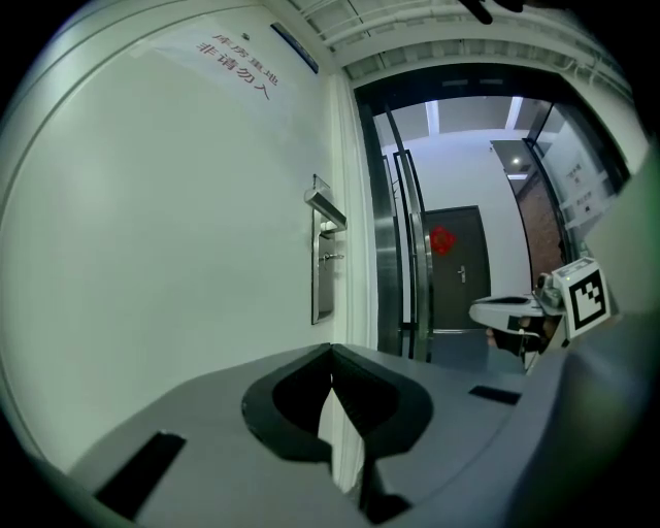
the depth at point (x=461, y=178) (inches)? 85.2
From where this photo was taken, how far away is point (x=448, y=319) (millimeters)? 2197
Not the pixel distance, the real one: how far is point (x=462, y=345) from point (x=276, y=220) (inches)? 112.1
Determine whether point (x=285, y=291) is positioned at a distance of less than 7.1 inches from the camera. Nope
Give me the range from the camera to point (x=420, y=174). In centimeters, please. 253.3
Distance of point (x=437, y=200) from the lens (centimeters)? 238.3
